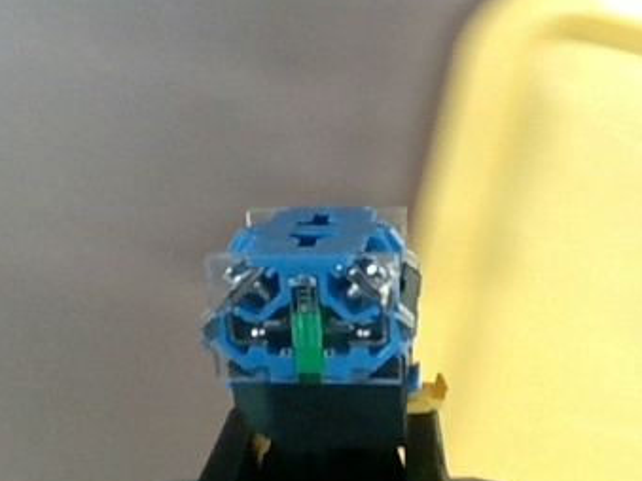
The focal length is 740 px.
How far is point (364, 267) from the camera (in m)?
0.119
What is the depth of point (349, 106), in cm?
29.3
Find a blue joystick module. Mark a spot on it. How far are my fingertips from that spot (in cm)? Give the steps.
Where the fingertips would meet: at (332, 445), depth ≈ 16.4 cm
Blue joystick module: at (317, 330), depth ≈ 11.9 cm
Forward = object depth − fingertip depth = 11.9 − 16.4 = -4.5 cm
Right of the fingertips ≈ 0.0 cm
Down from the fingertips ≈ -3.5 cm
Total distance = √(forward² + right² + down²) = √((-4.5)² + 0.0² + (-3.5)²) = 5.7 cm
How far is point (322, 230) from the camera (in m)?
0.131
